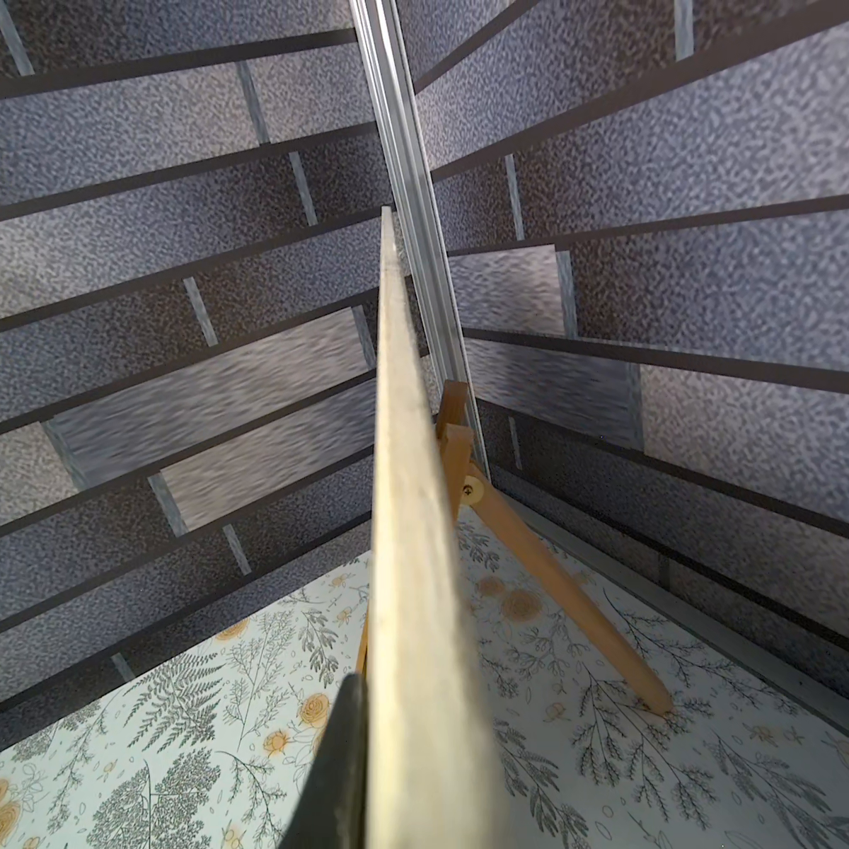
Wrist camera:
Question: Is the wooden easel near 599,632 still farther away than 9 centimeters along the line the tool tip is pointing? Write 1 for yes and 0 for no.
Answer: 1

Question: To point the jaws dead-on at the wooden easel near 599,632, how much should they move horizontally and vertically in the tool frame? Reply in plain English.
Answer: To center the wooden easel near 599,632 on the tool axis, the gripper moves 13.7 centimeters to the right and 16.2 centimeters down.

